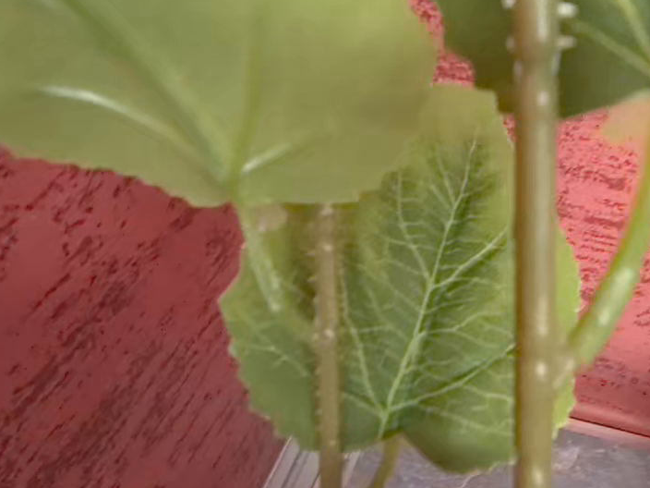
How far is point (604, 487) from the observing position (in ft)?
1.43

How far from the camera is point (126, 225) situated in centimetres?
28.8

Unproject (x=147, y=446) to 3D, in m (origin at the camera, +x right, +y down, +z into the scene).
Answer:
(-0.077, 0.090, 0.345)

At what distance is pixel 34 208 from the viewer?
24.2cm

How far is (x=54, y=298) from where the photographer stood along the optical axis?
0.26m

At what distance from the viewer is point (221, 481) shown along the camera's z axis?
44.2 cm

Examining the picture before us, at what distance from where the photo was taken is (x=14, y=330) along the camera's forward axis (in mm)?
248

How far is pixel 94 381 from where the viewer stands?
0.29 metres

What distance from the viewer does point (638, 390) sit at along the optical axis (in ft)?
1.52

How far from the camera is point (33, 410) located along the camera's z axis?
26.7 cm
